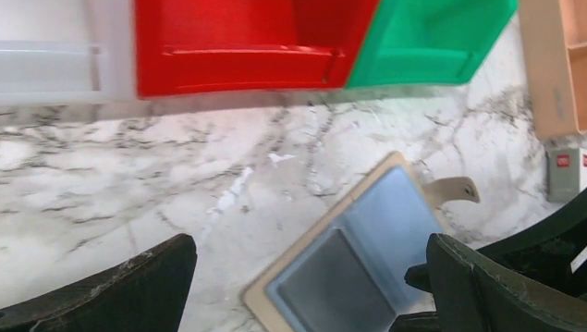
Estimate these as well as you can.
Q1. I'm trying to figure out if the surface at (6, 262) or the holder at pixel (381, 215) is closer to the camera. Which?
A1. the surface at (6, 262)

Q2. I'm trying to figure out if the surface at (242, 52) or the surface at (351, 306) is closer to the camera. Which?
A2. the surface at (242, 52)

Q3. I'm trying to figure out if the surface at (390, 99) or the surface at (369, 23) is closer to the camera. Which?
A3. the surface at (369, 23)

Q4. Estimate how far from the lens the surface at (87, 13) is.
A4. 218 millimetres

Q5. how far away is the surface at (87, 13) from the holder at pixel (381, 215)
A5. 212 millimetres

Q6. From where this photo was taken, how far away is the surface at (418, 281)?
A6. 246 millimetres

